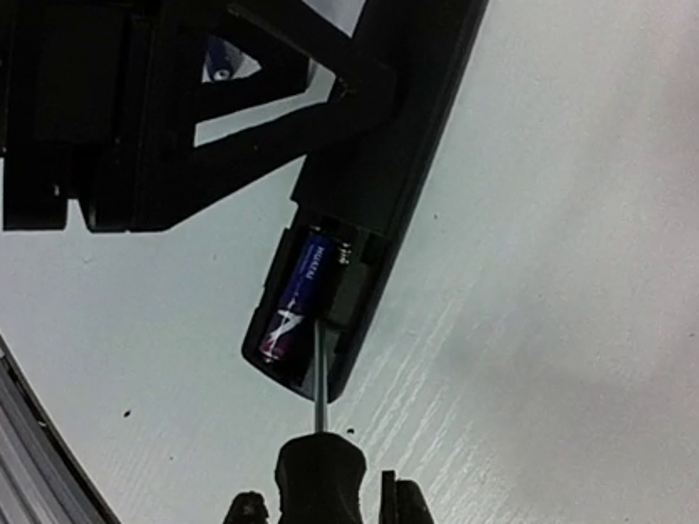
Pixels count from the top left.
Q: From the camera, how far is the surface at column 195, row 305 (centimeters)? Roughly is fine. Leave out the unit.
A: 22
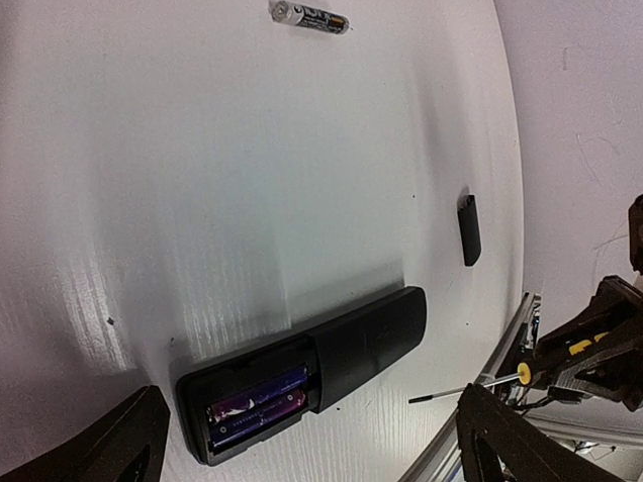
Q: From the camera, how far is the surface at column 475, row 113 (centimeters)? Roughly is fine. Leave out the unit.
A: 32
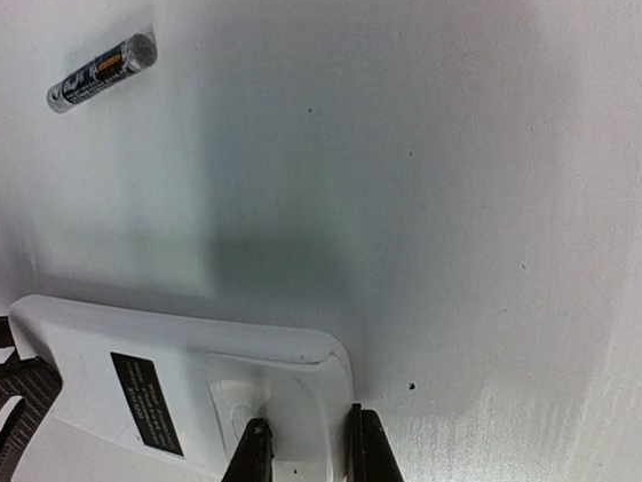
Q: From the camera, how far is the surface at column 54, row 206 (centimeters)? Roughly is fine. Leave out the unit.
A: 9
